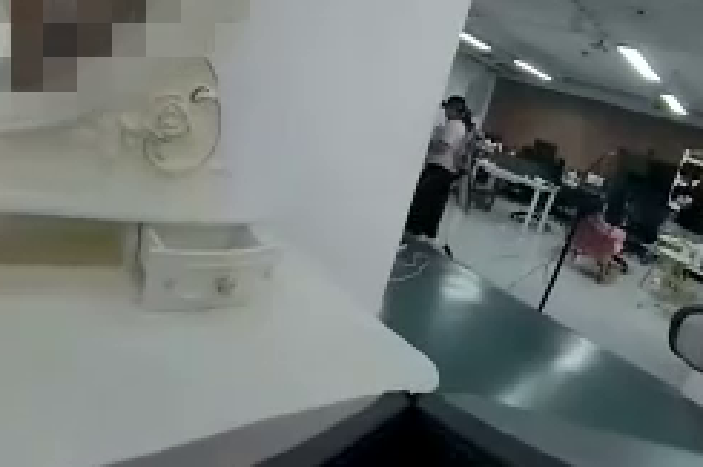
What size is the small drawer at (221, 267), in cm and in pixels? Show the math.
Actual size: about 16.3 cm
Edge pixels: (136, 267), (274, 267)
Size in pixels = 274 - 136 = 138 px
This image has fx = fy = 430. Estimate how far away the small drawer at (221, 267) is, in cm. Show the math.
Distance from the camera = focal length * actual size / size in pixels = 430 * 16.3 / 138 = 50.8 cm
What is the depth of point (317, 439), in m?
0.078
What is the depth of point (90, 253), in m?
0.480
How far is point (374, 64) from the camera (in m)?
0.851
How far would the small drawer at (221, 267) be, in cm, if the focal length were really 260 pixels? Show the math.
Distance from the camera = focal length * actual size / size in pixels = 260 * 16.3 / 138 = 30.7 cm
